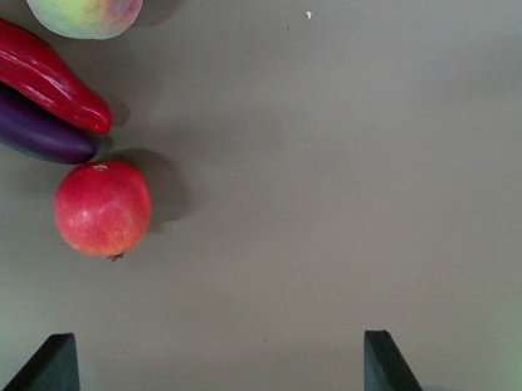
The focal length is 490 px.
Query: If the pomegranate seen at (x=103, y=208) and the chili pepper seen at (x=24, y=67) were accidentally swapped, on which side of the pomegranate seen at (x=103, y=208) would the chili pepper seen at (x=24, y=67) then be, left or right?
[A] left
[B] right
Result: B
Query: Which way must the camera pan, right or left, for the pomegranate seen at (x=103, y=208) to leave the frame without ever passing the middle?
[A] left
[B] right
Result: B
